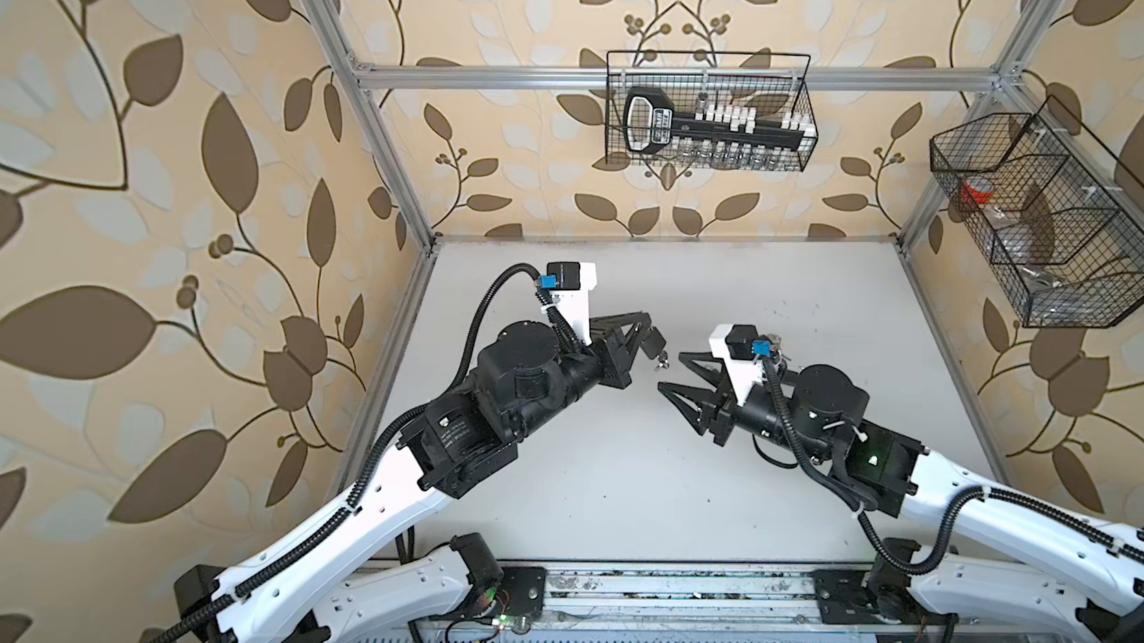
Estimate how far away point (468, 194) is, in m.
1.167
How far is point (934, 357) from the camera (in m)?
1.028
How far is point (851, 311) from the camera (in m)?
1.094
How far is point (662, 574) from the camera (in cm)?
78.3
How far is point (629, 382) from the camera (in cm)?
54.1
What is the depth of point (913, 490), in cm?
49.6
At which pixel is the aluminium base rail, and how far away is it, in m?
(695, 615), 0.744 m
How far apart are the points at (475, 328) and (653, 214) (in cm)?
70.6
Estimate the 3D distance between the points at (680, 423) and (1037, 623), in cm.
41.3
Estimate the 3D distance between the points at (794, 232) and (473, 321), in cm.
90.4
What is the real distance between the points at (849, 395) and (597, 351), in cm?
25.9
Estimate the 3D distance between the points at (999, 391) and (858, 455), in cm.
62.8
